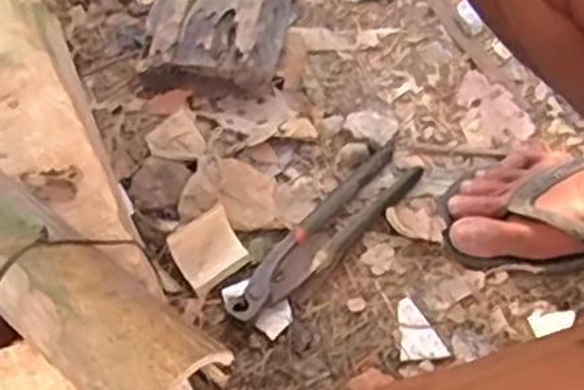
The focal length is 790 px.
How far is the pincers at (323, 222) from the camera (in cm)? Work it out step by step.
Opposite edges: (245, 323), (415, 165)
True span ~ 19.7 cm
Span in pixels = sqrt((415 - 245)**2 + (323 - 165)**2) = 232 px
Distance = focal length * true span / span in pixels = 790 * 19.7 / 232 = 67.1 cm
